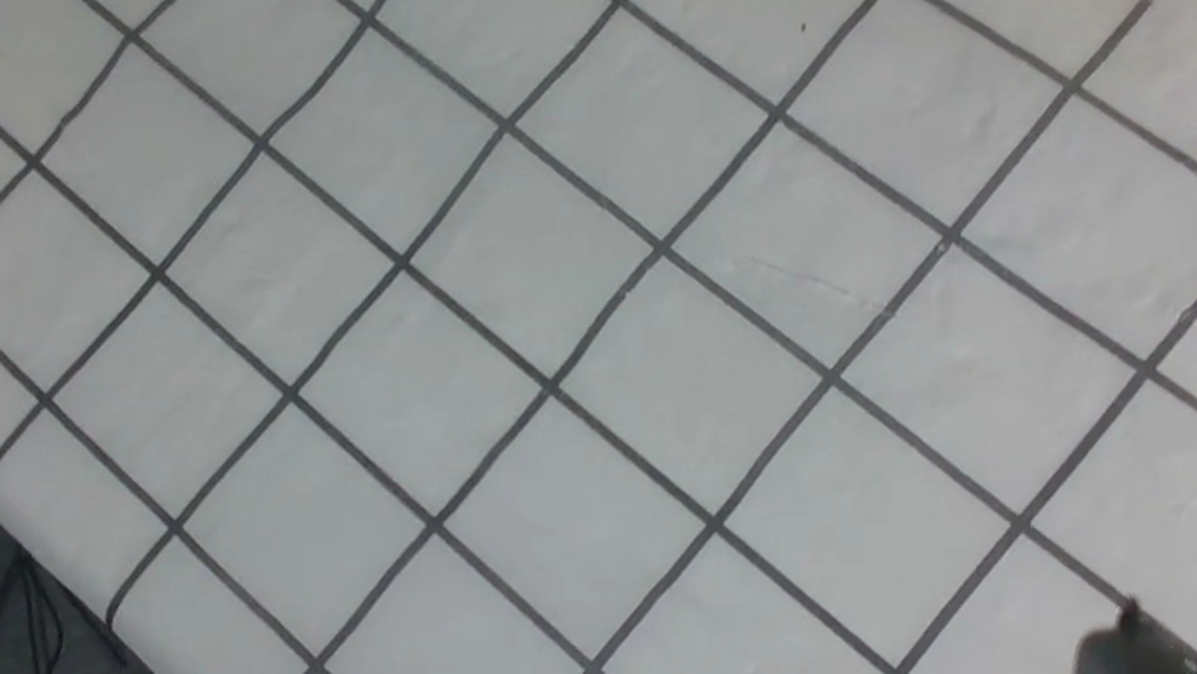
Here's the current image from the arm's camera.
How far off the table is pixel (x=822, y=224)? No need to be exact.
0 millimeters.

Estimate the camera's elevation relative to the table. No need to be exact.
326 millimeters.

